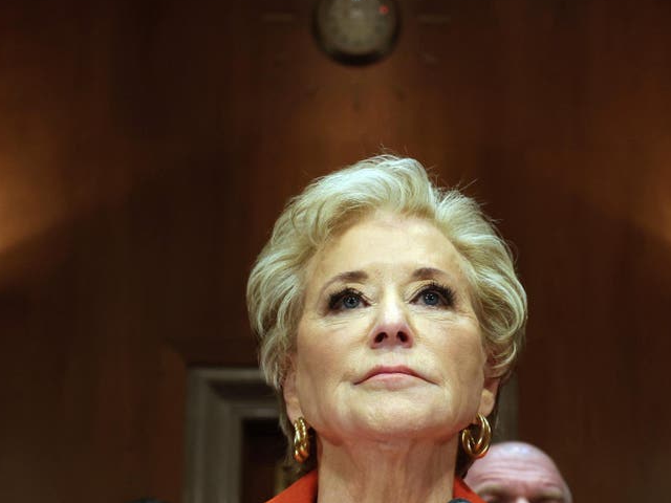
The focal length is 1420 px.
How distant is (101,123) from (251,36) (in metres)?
0.83

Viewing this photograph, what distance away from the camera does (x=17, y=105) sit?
268 inches

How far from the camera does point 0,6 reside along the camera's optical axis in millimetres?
6889

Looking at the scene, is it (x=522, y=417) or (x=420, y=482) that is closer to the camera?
(x=420, y=482)

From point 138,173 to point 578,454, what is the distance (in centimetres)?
244

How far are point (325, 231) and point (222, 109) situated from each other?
4.61 meters

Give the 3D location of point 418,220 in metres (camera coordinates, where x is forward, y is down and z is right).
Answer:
(2.31, -0.05, 0.14)

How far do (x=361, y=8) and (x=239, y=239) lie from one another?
1273mm

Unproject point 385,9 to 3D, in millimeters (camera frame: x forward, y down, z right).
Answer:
(6881, -1174, 242)

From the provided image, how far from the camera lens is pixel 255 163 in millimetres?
6803

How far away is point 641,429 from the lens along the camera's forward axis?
6508 millimetres

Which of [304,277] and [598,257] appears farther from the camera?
[598,257]

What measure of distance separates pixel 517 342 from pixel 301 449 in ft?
1.35

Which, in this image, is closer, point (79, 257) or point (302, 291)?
point (302, 291)

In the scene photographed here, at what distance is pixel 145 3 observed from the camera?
6904mm

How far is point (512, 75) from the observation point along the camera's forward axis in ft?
22.6

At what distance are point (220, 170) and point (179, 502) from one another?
5.14 ft

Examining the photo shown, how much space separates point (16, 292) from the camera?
21.7 feet

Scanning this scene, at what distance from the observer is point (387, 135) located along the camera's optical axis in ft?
22.5

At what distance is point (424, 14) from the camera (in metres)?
6.93

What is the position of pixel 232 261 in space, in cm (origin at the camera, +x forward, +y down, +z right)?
(669, 5, -48)
